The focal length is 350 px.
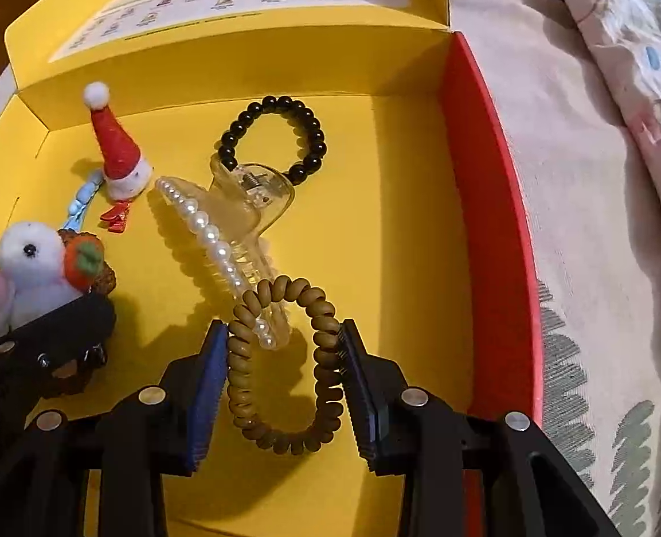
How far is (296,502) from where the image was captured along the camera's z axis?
0.127 meters

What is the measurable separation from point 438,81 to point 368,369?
177 millimetres

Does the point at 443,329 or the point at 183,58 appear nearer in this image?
the point at 443,329

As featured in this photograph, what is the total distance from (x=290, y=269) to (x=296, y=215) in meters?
0.028

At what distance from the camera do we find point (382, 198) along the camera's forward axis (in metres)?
0.175

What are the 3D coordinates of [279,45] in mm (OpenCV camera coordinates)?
(-25, -125, 171)

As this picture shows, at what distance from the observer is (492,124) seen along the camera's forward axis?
0.128 metres

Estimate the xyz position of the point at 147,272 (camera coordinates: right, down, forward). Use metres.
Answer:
(-0.094, 0.003, 0.166)

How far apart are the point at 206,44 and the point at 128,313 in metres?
0.158

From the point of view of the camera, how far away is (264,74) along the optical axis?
18.9cm

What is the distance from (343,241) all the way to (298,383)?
6.8 cm

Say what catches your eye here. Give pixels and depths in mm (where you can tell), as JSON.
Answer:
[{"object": "tan coil hair tie", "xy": [282, 361]}, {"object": "box floor", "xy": [403, 229], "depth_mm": 169}, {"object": "black bead bracelet", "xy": [277, 132]}, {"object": "Santa-hat clip", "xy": [119, 149], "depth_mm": 154}, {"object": "leaf-print sheet", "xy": [592, 344]}]

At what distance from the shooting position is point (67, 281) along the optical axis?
0.104 metres

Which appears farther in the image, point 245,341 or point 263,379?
point 263,379

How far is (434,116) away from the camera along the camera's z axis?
0.195 m

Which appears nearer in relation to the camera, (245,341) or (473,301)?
(245,341)

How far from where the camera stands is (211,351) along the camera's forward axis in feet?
0.322

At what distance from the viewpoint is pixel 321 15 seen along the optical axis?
163 mm
